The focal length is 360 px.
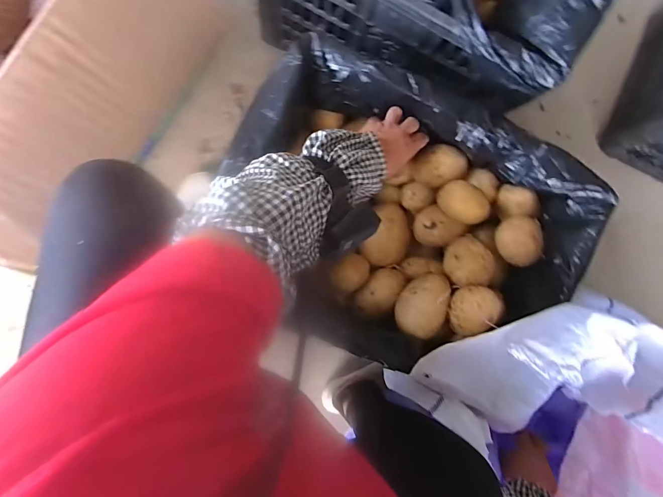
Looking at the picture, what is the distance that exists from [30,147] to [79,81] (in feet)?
0.309

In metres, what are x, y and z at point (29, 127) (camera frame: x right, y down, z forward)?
(-0.336, -0.135, 0.397)

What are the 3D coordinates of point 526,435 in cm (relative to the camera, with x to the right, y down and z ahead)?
(30.0, 28.7, 54.7)

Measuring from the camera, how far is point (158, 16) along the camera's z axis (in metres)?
0.441

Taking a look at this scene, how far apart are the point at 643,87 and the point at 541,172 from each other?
55.8cm

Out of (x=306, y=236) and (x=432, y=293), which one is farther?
(x=432, y=293)

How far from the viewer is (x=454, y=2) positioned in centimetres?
47.0

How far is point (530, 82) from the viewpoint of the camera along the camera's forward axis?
0.483m

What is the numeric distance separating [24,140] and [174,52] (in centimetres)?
20.8

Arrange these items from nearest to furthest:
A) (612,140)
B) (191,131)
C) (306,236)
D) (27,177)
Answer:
(306,236) → (27,177) → (191,131) → (612,140)

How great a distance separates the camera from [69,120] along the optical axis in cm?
41.9

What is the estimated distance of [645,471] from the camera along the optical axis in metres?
0.440

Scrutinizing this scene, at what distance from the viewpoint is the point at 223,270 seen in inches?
8.41

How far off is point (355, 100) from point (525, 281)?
385 mm

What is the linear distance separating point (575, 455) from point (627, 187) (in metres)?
0.625

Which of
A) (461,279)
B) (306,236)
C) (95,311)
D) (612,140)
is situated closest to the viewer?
(95,311)

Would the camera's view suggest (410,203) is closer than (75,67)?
No

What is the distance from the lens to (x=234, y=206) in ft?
0.841

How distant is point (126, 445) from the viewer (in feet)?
0.383

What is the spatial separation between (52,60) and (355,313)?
49.0cm

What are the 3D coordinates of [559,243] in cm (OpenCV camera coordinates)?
(33.2, -0.7, 51.8)

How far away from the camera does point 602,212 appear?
48.5 cm
